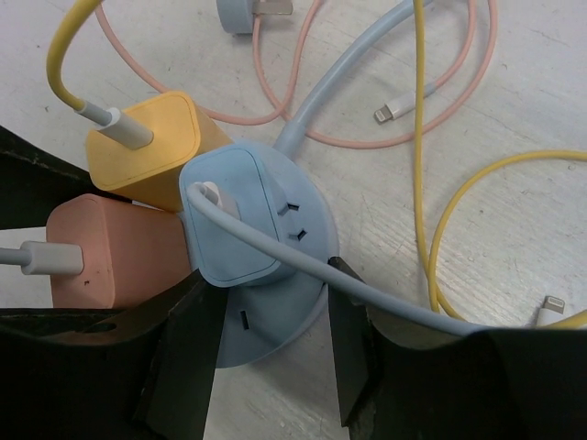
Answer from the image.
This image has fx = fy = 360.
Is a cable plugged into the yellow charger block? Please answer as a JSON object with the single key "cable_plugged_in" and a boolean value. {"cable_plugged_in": true}
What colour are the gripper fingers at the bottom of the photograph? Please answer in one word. Black
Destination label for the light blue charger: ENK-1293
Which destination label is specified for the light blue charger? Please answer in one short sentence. The destination label for the light blue charger is ENK-1293.
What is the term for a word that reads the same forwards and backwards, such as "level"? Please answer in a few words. It is a palindrome.
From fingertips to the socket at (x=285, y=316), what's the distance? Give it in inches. Approximately 0.9in.
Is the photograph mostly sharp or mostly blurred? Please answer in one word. Sharp
